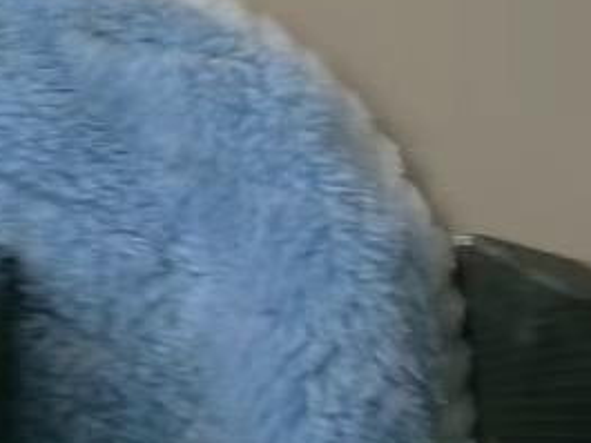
The photo places the spot at pixel column 398, row 323 at a depth of 9.1 centimeters.
The spot at pixel column 16, row 426 has a depth from the camera of 8.9 centimeters.
From where the picture was taken, the spot at pixel column 101, row 221 is about 9.8 centimeters away.
The distance from the camera to the spot at pixel column 277, row 297 comes out to 9.4 centimeters.
